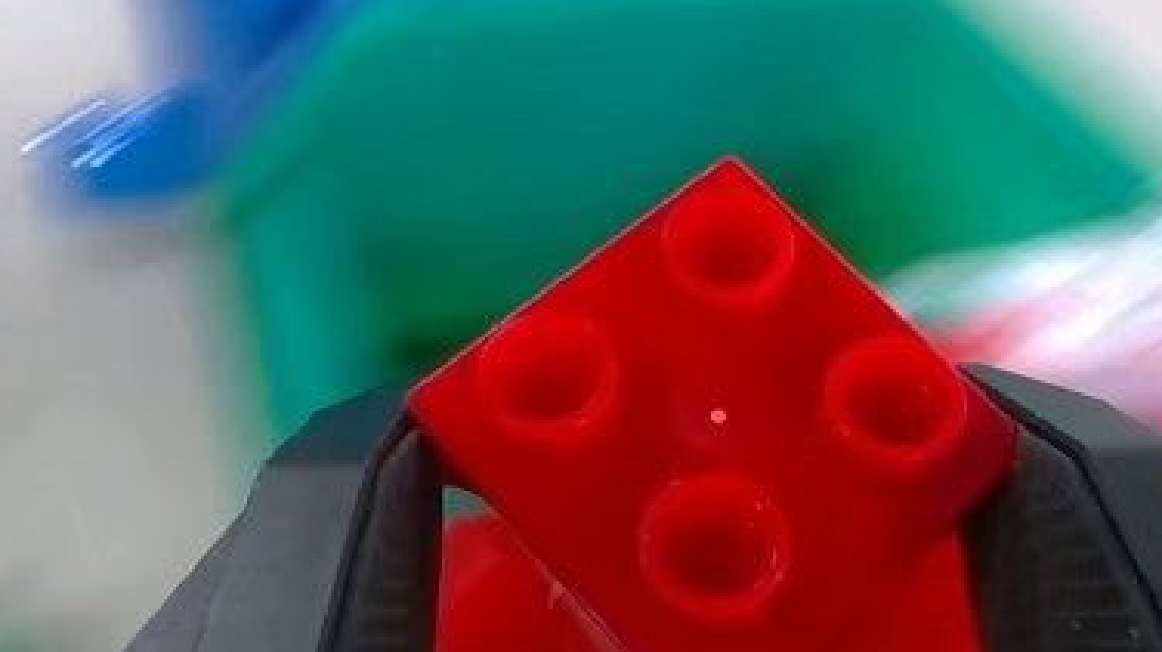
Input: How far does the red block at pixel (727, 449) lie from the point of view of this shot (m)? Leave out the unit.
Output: 0.084
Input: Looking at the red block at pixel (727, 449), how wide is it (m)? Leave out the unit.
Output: 0.031
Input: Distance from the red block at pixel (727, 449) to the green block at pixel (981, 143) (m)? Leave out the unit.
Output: 0.206
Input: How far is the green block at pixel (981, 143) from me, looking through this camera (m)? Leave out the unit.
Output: 0.272
